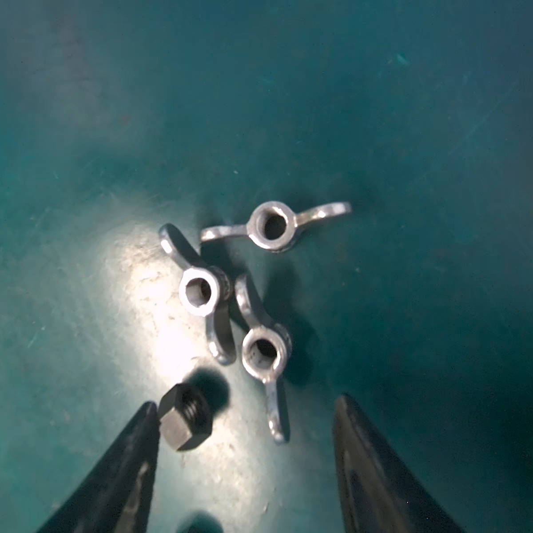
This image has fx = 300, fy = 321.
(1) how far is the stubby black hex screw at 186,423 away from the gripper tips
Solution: 26 mm
